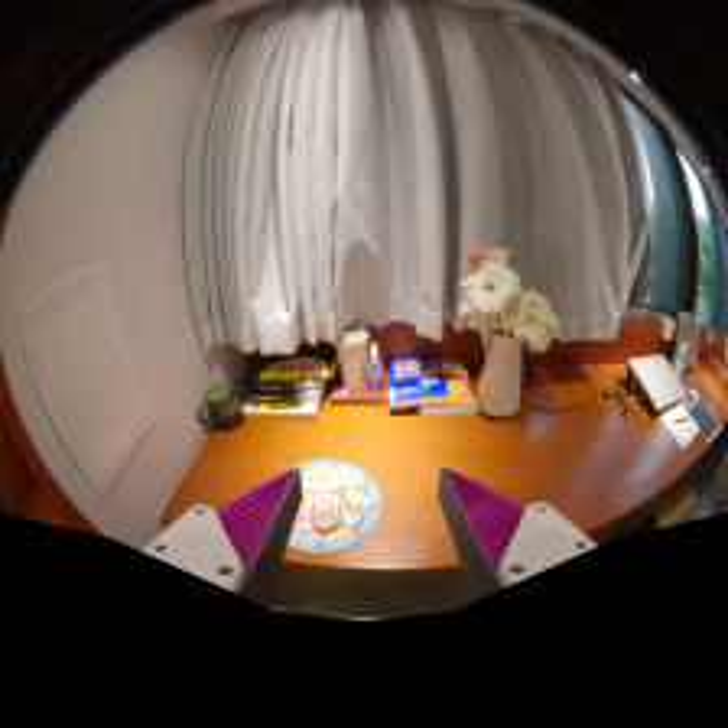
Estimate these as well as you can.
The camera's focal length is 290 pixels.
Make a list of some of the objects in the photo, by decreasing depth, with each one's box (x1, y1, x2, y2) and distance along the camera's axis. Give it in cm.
1. blue book: [390, 354, 448, 410], 73.8 cm
2. clear plastic bottle: [367, 341, 384, 393], 72.1 cm
3. yellow book: [419, 358, 478, 416], 70.9 cm
4. beige container: [338, 328, 370, 387], 70.2 cm
5. black cable: [526, 367, 598, 413], 66.2 cm
6. dark green mug: [198, 384, 244, 429], 64.7 cm
7. white flower vase: [478, 335, 523, 416], 62.2 cm
8. white flower: [468, 312, 504, 335], 54.8 cm
9. pink flower: [468, 247, 510, 270], 52.4 cm
10. white flower: [484, 247, 510, 263], 51.5 cm
11. white flower: [462, 260, 520, 315], 50.2 cm
12. white flower: [504, 289, 559, 351], 50.1 cm
13. round blue placemat: [289, 458, 380, 552], 45.5 cm

